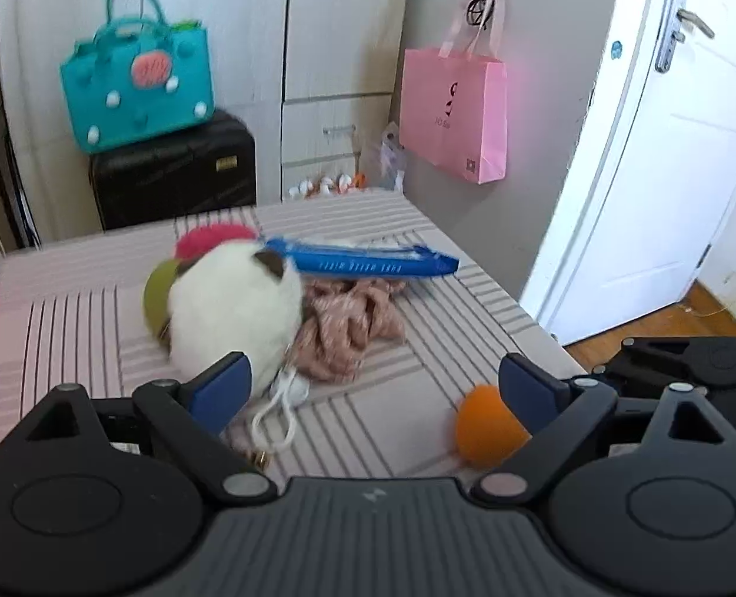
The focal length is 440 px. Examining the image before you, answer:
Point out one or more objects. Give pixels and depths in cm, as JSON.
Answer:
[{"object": "plush", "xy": [233, 317], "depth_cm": 19.9}]

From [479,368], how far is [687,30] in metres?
0.866

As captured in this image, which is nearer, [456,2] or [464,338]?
[464,338]

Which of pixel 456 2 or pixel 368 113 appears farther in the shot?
pixel 368 113

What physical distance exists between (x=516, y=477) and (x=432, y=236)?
332 millimetres

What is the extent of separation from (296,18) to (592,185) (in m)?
0.781

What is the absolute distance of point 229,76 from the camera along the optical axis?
35.97 inches

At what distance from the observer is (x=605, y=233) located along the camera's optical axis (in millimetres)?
896

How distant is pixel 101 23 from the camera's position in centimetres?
66.4

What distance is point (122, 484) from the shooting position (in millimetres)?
55

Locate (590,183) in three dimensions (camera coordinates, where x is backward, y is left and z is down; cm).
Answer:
(-77.0, -44.2, -22.1)

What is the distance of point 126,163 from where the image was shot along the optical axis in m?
0.714

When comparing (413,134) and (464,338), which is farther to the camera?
(413,134)

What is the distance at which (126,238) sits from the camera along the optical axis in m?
0.328

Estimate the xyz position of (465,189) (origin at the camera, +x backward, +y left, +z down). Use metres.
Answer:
(-1.011, -0.233, -0.259)

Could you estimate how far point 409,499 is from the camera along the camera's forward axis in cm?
5.9

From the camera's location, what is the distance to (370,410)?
0.243 meters

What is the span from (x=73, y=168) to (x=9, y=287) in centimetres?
76.7
